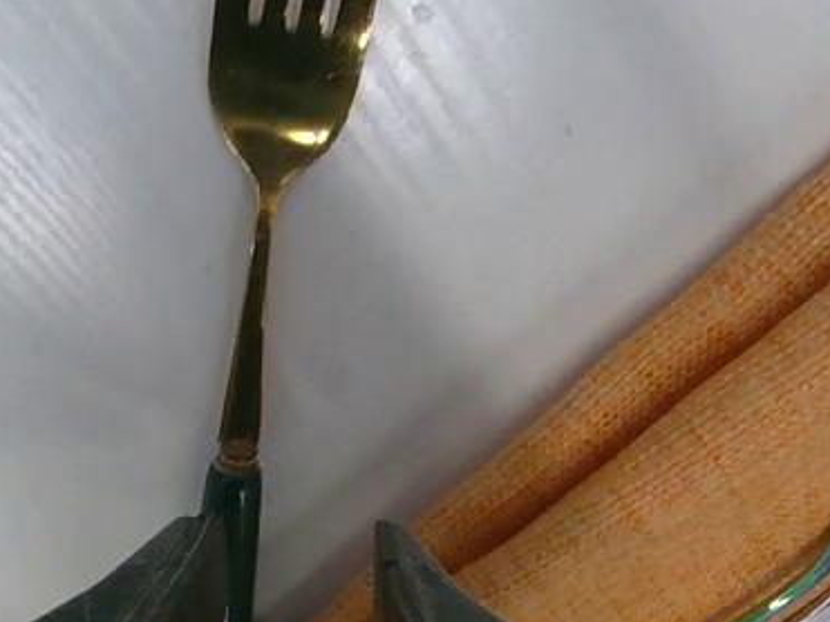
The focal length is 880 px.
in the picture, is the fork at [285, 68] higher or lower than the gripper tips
Higher.
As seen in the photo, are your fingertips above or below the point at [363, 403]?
Below.
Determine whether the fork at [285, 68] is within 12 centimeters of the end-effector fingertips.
Yes.
